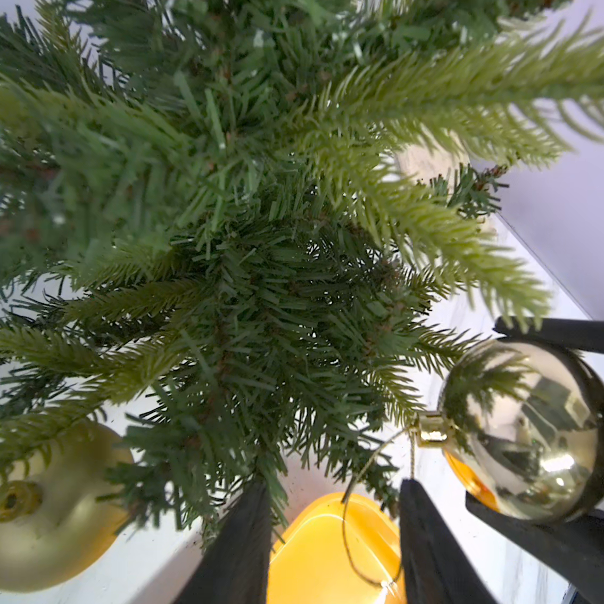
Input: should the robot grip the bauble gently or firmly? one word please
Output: gently
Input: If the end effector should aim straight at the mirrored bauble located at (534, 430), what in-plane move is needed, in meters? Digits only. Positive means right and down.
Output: (+0.058, -0.005)
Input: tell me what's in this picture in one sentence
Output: an artificial christmas tree seen up close, with a shiny gold bauble held between dark gripper fingers on the right, a duller gold bauble on the left and a yellow-orange plastic object below.
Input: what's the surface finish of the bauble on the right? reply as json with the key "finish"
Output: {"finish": "shiny and mirror-like"}
